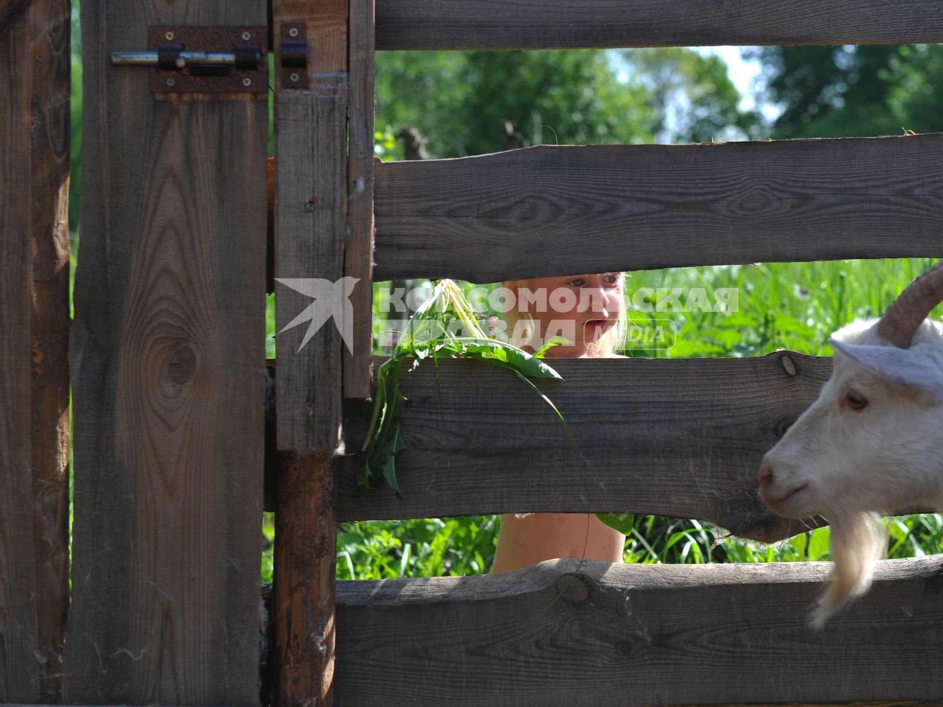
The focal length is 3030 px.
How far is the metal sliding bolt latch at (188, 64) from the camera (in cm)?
244.5
